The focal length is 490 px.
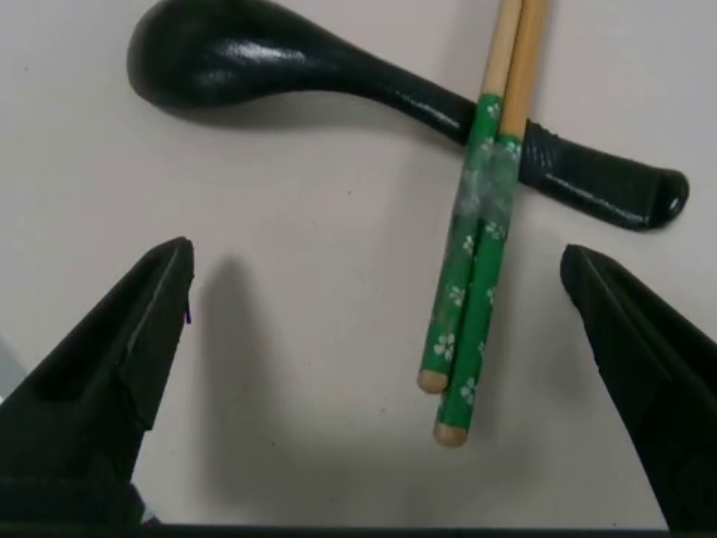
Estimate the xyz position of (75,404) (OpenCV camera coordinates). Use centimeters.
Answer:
(-4.3, 2.1, 7.3)

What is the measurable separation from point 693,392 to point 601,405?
78 millimetres

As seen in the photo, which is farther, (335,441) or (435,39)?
(435,39)

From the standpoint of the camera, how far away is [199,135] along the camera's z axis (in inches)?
6.76

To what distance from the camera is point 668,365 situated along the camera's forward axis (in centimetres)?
8.6

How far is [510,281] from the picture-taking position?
0.531 feet

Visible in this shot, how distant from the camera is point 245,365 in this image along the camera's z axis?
149 mm

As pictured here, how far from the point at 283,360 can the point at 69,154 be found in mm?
105

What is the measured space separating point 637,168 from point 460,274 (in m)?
0.074

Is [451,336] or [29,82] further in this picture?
[29,82]

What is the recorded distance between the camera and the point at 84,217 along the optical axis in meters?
0.161

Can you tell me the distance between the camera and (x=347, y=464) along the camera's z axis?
0.143 meters

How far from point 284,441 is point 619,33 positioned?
0.198 meters

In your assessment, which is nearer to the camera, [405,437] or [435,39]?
[405,437]

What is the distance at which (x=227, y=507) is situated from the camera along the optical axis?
0.450 feet

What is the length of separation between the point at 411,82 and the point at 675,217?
99mm

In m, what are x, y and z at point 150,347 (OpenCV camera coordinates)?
(-0.041, 0.015, 0.094)

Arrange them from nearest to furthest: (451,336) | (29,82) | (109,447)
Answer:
(109,447) < (451,336) < (29,82)

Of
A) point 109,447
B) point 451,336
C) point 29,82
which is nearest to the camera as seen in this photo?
point 109,447

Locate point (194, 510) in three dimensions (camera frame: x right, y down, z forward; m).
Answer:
(-0.046, 0.068, 0.136)

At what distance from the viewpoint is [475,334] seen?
0.453 feet

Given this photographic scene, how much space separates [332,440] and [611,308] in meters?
0.084

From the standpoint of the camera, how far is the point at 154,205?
6.42 inches
